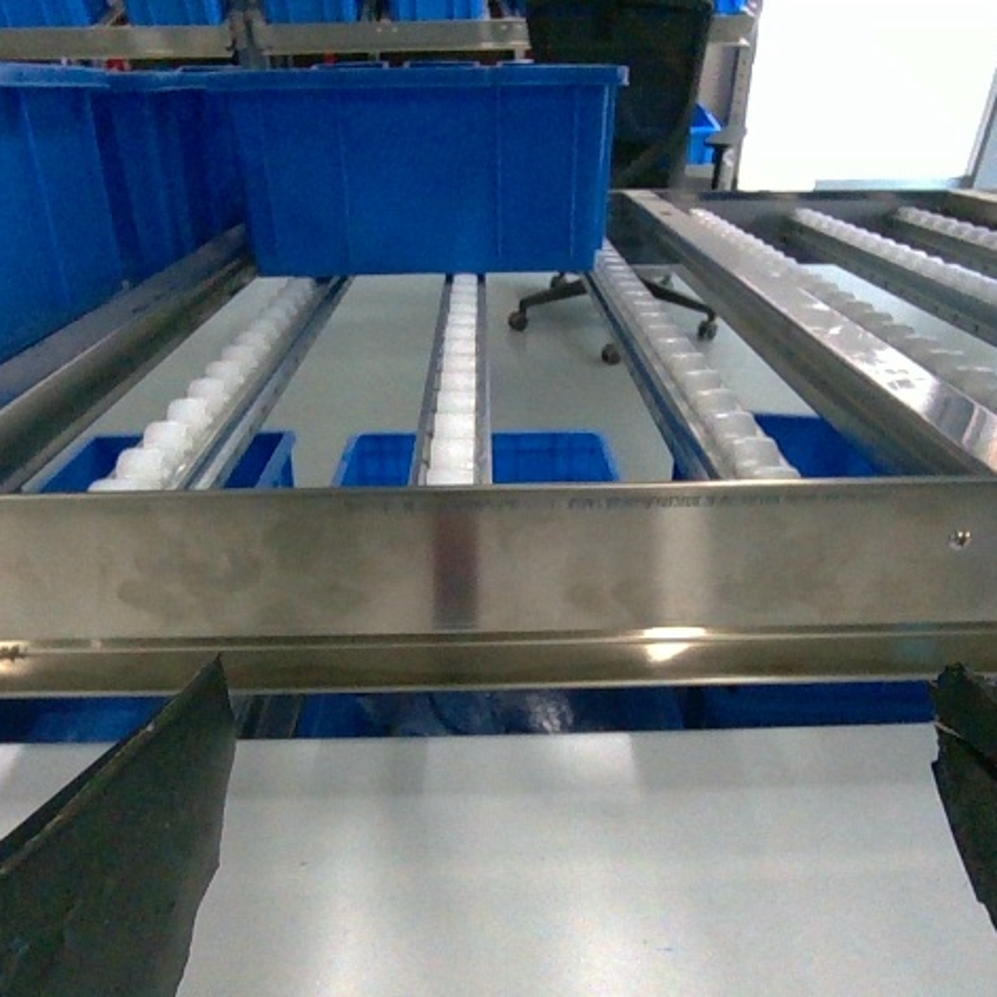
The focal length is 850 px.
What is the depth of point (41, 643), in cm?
33.8
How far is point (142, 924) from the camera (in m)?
0.082
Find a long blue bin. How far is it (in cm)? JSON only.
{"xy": [383, 170], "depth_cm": 72.8}
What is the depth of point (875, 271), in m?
0.937
